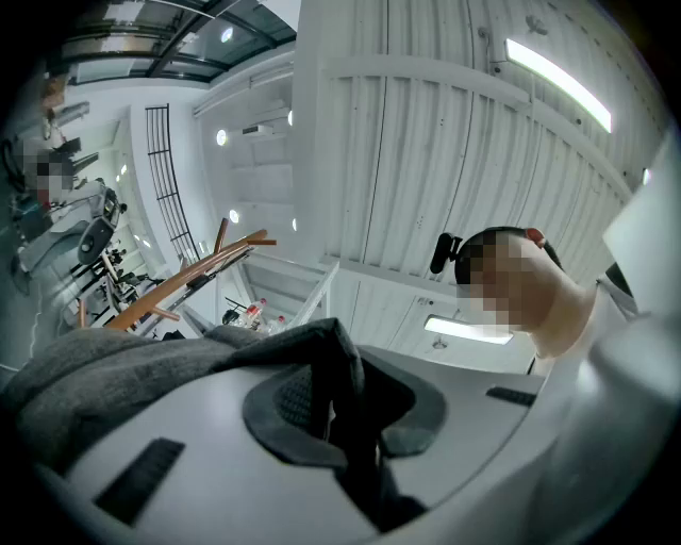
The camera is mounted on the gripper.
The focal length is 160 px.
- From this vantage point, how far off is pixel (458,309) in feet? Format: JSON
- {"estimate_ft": 5.8}
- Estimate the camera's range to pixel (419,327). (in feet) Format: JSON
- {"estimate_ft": 7.3}
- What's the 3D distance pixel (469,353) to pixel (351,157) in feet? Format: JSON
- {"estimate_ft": 11.3}
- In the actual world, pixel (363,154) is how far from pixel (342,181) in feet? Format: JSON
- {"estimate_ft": 1.1}
